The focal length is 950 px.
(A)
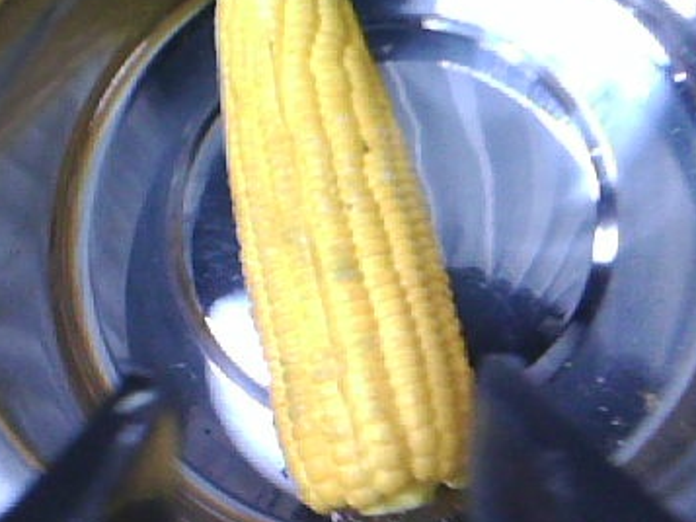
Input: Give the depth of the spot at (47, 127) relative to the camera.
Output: 26.9 centimeters.
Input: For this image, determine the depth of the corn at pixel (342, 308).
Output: 22.1 centimeters.
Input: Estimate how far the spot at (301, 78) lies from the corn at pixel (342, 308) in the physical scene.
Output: 6.5 centimeters.
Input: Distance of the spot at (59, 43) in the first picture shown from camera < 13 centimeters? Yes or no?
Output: No.
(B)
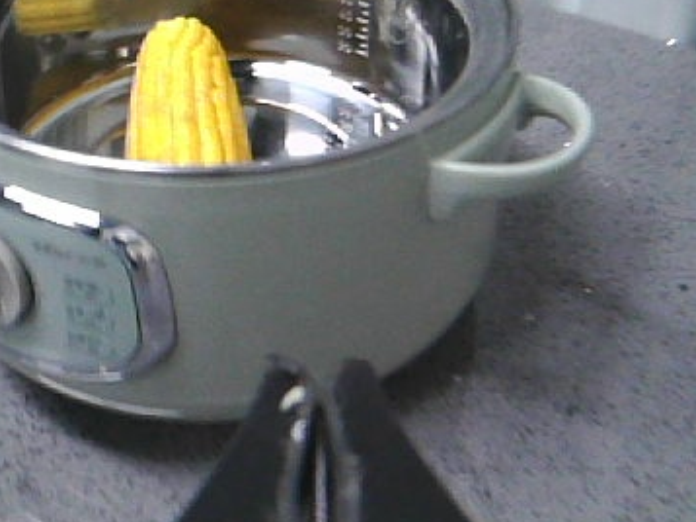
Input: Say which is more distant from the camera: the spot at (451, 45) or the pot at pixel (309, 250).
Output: The spot at (451, 45).
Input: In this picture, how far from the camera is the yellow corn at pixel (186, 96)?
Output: 38.2 centimeters.
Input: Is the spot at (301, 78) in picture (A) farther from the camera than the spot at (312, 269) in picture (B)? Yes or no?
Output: No.
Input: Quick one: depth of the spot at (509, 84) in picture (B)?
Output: 33.7 centimeters.
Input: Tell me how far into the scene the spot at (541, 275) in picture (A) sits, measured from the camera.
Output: 28.3 centimeters.
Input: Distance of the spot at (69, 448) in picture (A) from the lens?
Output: 9.4 centimeters.
